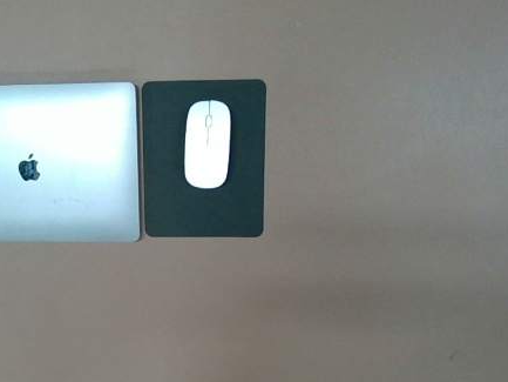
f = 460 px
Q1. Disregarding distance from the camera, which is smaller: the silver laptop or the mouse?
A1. the mouse

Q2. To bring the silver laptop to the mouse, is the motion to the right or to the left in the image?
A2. right

